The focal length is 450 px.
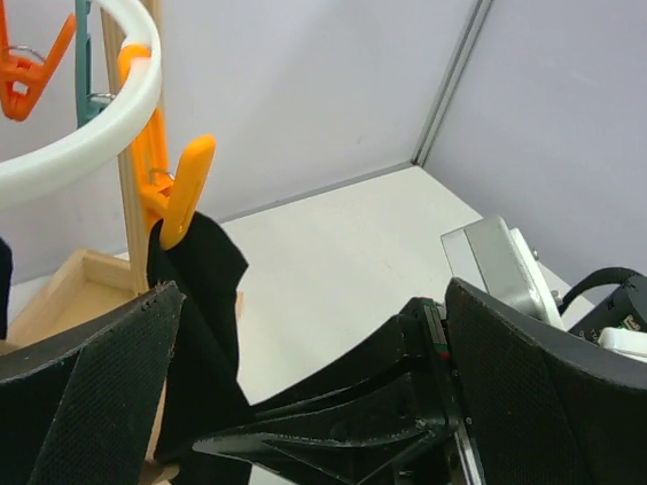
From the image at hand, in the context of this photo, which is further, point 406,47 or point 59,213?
point 406,47

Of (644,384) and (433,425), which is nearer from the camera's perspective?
(644,384)

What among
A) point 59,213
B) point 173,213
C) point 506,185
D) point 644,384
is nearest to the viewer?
point 644,384

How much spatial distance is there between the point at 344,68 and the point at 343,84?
3.0 centimetres

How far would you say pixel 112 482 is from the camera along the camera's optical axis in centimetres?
9.9

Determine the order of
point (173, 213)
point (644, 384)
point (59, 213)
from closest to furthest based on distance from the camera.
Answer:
point (644, 384)
point (173, 213)
point (59, 213)

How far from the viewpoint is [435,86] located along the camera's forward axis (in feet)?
3.099

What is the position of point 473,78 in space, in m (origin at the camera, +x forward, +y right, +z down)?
(0.918, 0.307, -0.337)

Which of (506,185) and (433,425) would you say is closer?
(433,425)

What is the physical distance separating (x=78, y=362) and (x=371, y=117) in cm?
85.1

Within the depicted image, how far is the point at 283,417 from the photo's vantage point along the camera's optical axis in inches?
8.30

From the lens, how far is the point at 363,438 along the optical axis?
0.187 m

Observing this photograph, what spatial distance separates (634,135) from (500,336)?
2.644 feet

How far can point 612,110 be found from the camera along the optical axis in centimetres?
74.4

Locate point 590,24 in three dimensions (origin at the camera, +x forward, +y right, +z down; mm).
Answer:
(729, 436, -357)

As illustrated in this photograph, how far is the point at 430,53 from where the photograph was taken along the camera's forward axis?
0.863m

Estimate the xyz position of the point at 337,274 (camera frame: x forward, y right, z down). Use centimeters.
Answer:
(74.4, 2.3, 5.3)

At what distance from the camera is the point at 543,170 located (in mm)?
864

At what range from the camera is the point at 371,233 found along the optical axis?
837 millimetres

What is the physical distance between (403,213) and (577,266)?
346 mm

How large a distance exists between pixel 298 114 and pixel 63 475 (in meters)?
0.723

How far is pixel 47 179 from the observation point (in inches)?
4.61

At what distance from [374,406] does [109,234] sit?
1.973ft
